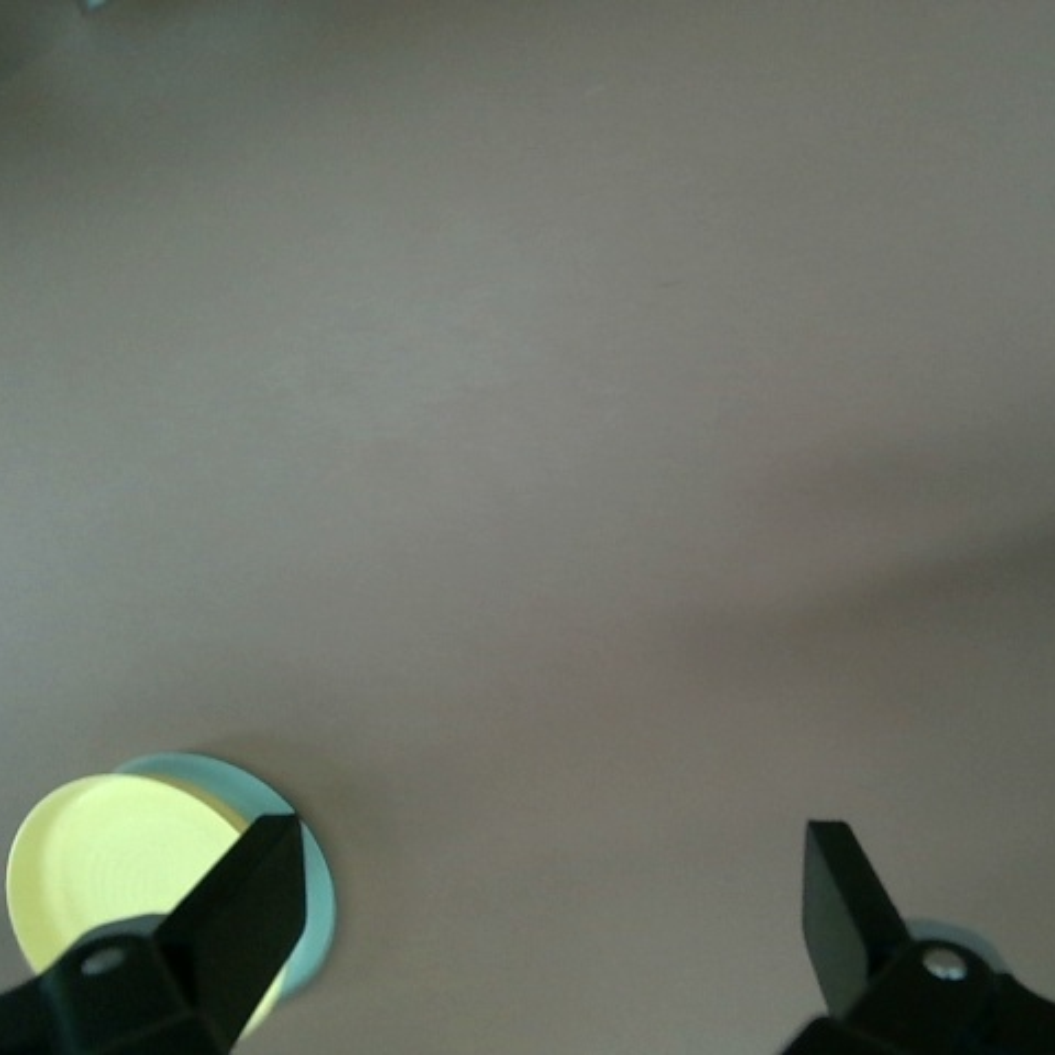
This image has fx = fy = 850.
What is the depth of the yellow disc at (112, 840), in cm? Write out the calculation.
Actual size ≈ 9.7 cm
Edge pixels: (84, 779), (145, 913)
Size in pixels = √((145 − 84)² + (913 − 779)²) = 147 px
Distance = focal length × actual size ÷ size in pixels = 850 × 9.7 ÷ 147 = 56.1 cm
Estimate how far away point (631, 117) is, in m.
0.425
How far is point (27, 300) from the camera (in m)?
0.496
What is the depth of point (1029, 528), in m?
0.428
